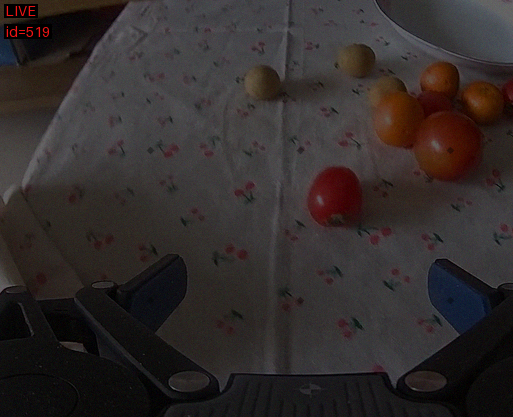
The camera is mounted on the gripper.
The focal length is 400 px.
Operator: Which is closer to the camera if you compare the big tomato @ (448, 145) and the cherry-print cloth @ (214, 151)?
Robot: The big tomato
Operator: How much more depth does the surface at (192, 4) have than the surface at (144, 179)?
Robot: Approx. 138 millimeters
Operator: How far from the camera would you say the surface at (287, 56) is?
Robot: Approx. 316 millimeters
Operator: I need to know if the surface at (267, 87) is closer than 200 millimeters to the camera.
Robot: Nope
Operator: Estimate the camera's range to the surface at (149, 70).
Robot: Approx. 320 millimeters
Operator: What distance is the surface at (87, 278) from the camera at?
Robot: Approx. 214 millimeters
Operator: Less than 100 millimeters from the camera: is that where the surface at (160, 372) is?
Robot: Yep
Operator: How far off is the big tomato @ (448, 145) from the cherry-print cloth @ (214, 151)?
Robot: Approx. 146 millimeters
